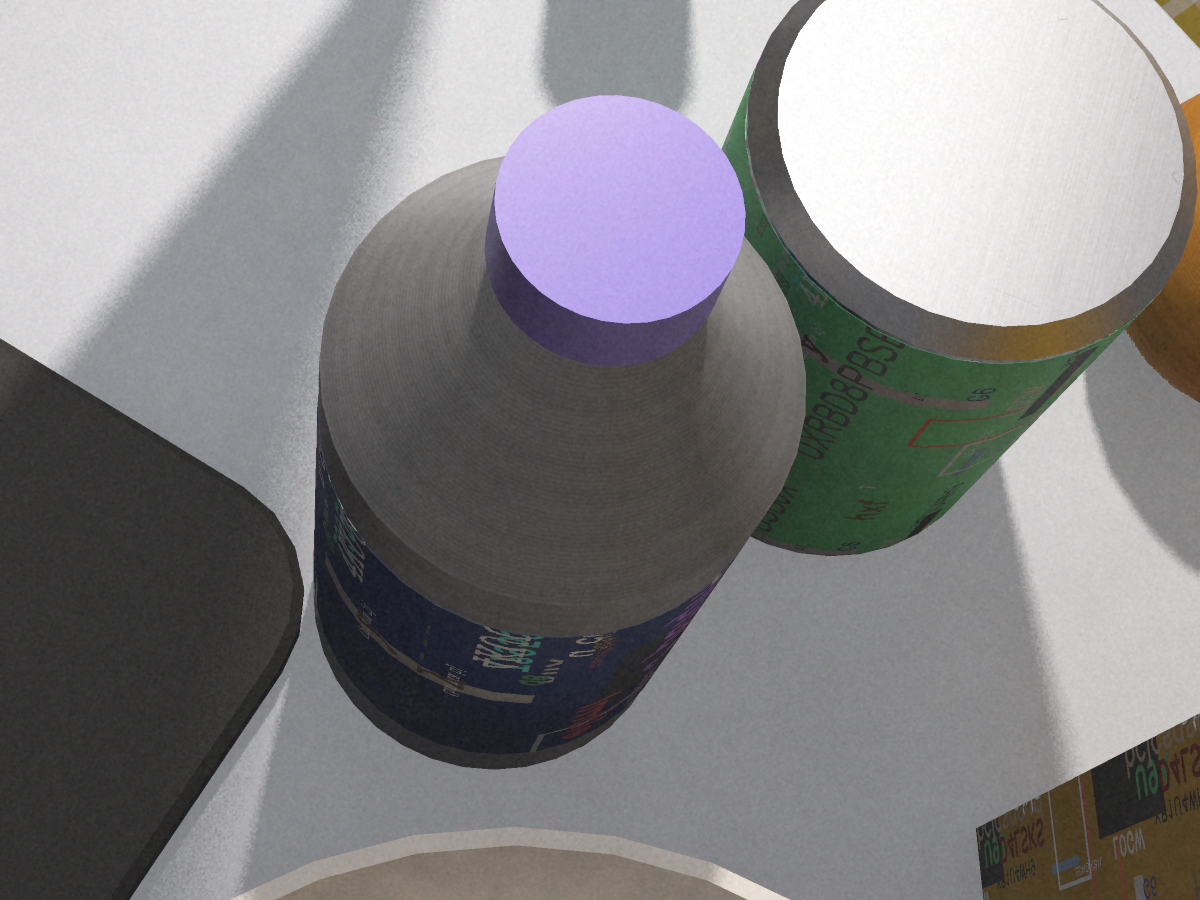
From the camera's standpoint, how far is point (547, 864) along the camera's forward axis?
12.78 inches

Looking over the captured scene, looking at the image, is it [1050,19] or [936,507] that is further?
[936,507]

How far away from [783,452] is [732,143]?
0.067 m

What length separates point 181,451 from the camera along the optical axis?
38.0 cm

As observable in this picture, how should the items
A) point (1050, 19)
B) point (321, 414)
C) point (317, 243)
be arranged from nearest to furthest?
1. point (321, 414)
2. point (1050, 19)
3. point (317, 243)

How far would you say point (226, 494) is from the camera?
0.377 metres

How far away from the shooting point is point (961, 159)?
0.308 metres

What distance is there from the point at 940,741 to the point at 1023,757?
1.7cm

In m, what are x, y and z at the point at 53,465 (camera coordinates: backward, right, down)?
(-0.374, -0.103, 0.003)

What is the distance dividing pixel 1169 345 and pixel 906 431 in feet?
0.289

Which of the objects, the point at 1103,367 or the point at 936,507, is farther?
the point at 1103,367

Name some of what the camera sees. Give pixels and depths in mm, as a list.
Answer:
- bottle [545, 432]: 252 mm

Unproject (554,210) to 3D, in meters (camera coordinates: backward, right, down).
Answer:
(-0.232, -0.005, -0.028)

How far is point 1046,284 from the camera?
11.92 inches

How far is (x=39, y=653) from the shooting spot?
361mm

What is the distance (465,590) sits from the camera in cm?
27.1

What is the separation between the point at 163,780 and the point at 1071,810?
0.526ft

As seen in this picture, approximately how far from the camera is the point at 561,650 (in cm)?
29.1
